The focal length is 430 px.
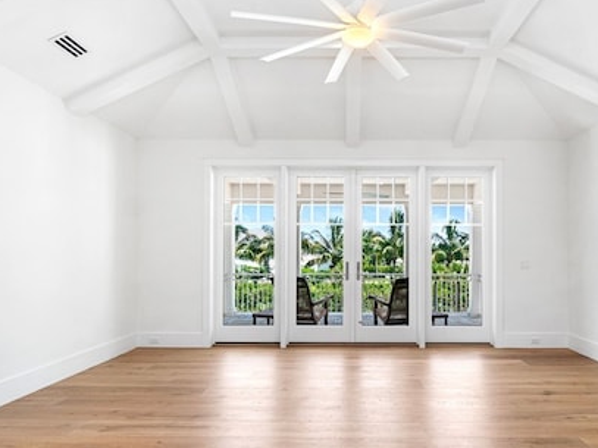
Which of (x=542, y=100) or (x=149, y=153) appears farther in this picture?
(x=149, y=153)

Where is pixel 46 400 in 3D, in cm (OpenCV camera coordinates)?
(-202, 145, 381)

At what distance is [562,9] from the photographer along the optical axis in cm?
351

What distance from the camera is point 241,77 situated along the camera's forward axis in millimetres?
5198

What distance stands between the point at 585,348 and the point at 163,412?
15.2 feet

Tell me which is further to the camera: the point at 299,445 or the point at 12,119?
the point at 12,119

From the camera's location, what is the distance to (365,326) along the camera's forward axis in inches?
228

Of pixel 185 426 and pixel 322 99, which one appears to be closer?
pixel 185 426

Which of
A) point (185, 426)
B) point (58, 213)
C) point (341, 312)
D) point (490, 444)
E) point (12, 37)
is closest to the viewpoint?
point (490, 444)

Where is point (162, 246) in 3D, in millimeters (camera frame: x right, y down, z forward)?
(-1735, 311, 6035)

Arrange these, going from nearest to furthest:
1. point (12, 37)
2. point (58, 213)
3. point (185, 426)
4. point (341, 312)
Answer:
point (185, 426)
point (12, 37)
point (58, 213)
point (341, 312)

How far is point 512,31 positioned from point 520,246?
8.75 feet

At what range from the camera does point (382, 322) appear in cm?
577

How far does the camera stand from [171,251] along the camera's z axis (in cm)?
601

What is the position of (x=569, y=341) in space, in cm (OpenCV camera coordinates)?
(351, 152, 507)

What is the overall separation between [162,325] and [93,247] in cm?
140

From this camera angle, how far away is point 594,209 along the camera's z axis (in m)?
4.65

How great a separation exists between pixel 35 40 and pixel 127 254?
2665mm

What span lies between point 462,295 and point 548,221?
1.52m

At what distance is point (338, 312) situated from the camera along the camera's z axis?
5.90m

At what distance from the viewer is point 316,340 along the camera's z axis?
585cm

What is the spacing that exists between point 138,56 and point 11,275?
2.29 metres

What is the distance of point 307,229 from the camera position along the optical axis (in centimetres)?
602
